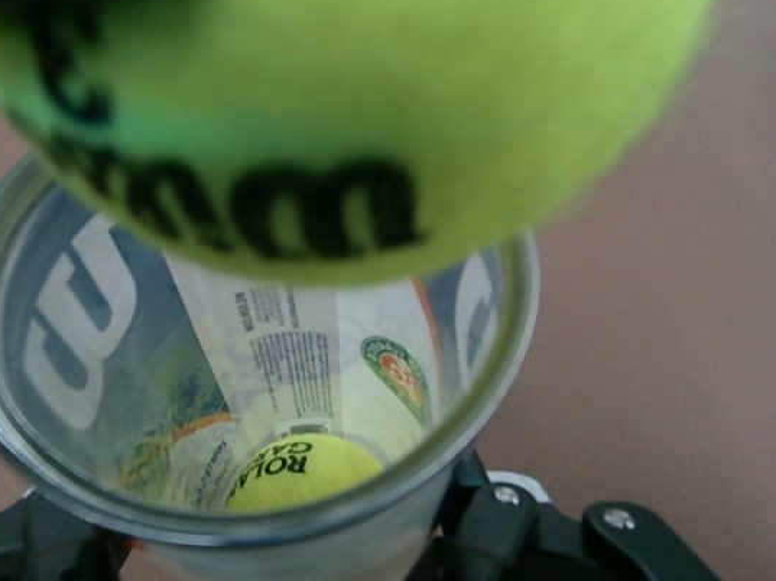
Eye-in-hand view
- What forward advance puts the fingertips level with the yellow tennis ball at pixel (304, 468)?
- 8 millimetres
